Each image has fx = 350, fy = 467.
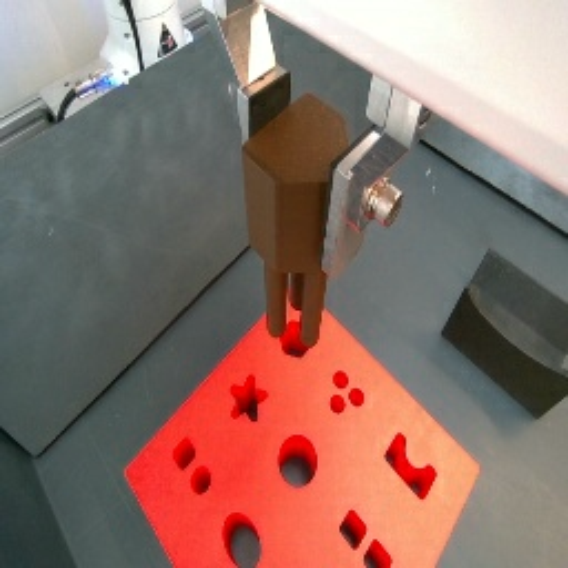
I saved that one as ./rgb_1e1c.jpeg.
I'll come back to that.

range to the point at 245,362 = 14.2 in
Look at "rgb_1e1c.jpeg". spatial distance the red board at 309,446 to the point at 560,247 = 16.9 in
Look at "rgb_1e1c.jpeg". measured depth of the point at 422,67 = 2.7 in
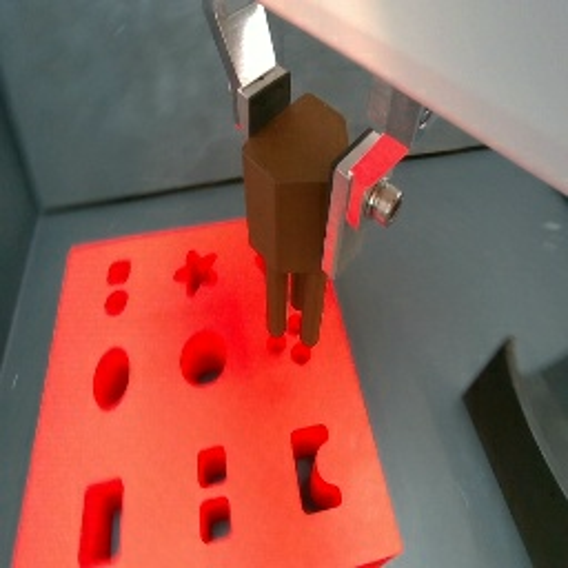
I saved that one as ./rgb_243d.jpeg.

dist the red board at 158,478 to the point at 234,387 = 2.6 in
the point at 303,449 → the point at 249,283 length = 4.4 in
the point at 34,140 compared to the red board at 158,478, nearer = The red board at 158,478
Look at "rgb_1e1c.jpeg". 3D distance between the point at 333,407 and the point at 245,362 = 3.8 in
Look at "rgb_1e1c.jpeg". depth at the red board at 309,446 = 13.0 in
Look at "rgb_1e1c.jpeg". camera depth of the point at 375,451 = 12.5 in
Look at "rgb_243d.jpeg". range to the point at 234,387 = 10.1 in
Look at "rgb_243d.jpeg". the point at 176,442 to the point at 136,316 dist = 3.6 in
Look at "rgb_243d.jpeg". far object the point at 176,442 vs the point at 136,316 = The point at 136,316
